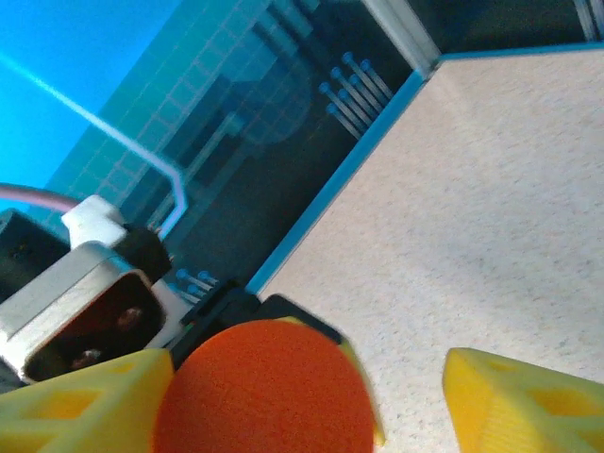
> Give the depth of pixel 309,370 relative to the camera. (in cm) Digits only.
8.9
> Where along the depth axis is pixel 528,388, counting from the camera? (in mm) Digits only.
68
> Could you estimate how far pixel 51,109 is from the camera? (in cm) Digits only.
56.8
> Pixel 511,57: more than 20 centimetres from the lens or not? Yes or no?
yes
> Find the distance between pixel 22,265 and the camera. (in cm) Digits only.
17.3
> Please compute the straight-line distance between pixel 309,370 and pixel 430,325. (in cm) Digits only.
38.2
